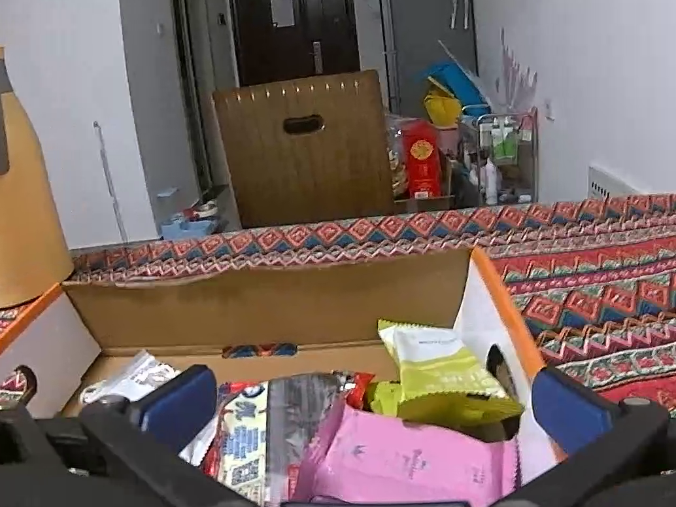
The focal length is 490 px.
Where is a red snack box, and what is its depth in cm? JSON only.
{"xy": [420, 136], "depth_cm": 179.7}
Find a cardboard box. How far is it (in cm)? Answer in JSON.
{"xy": [325, 310], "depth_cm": 34.1}
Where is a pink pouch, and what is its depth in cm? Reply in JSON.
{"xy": [361, 458], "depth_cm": 18.6}
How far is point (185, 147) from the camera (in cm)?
322.7
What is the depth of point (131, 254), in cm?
57.1
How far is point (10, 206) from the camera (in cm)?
43.7
